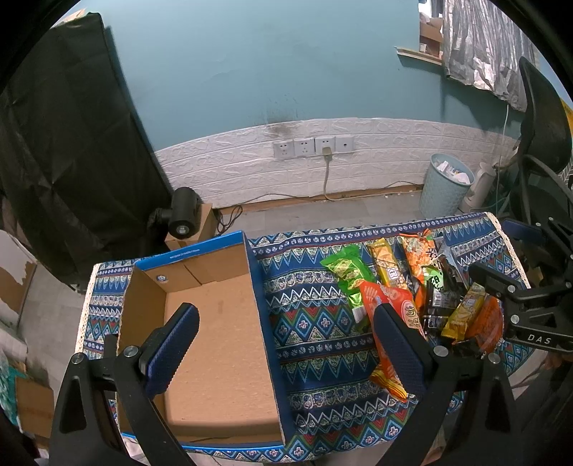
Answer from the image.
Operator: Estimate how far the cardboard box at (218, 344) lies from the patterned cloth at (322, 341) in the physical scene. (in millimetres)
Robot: 179 mm
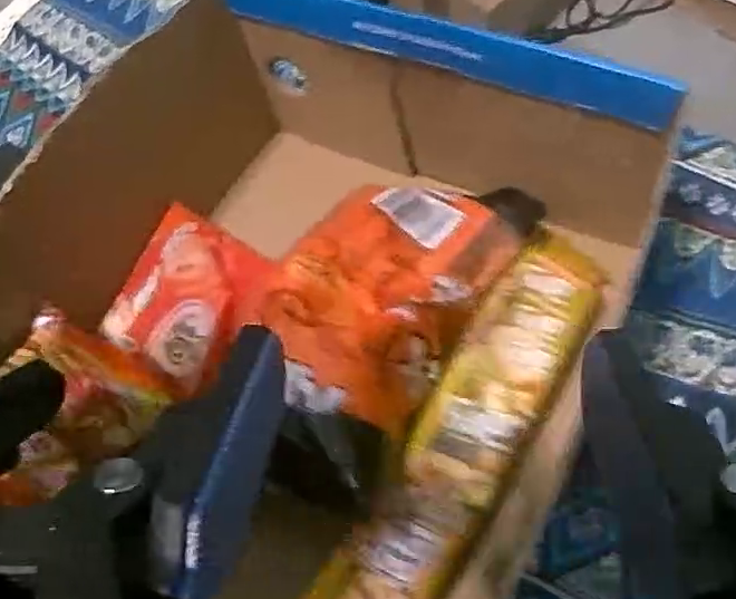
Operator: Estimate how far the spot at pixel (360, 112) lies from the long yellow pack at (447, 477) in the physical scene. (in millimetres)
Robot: 179 mm
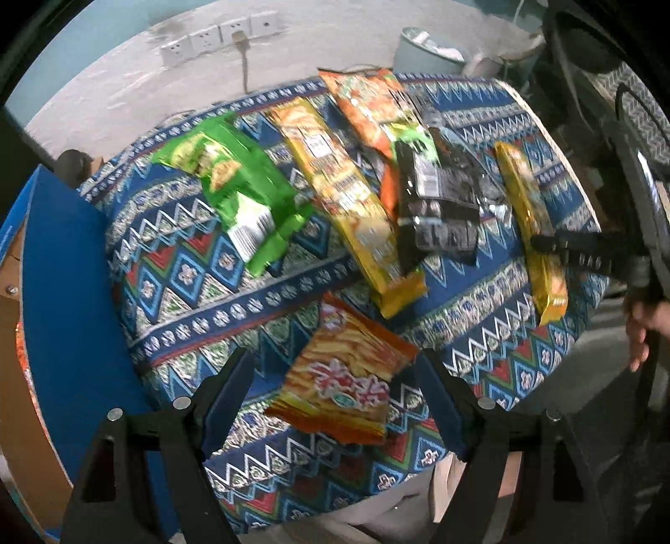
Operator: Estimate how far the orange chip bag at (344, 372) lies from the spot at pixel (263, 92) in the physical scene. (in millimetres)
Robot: 284 mm
